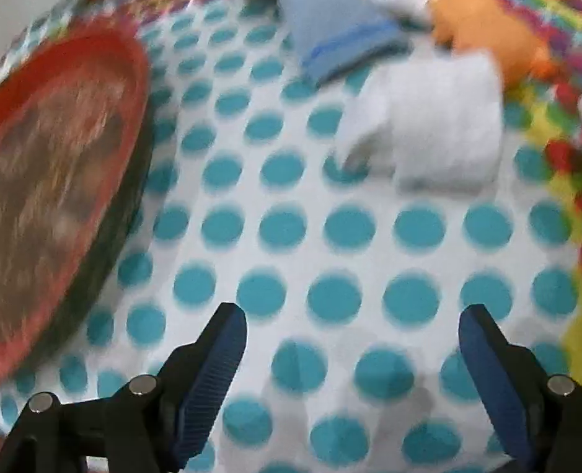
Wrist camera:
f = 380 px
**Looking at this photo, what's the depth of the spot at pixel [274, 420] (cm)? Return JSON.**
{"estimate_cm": 15.2}

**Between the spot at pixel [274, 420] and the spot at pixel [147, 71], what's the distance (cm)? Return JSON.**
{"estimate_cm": 20.8}

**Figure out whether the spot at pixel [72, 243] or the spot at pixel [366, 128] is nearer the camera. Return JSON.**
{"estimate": "spot at pixel [366, 128]"}

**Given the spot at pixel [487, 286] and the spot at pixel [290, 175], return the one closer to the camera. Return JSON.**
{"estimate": "spot at pixel [487, 286]"}

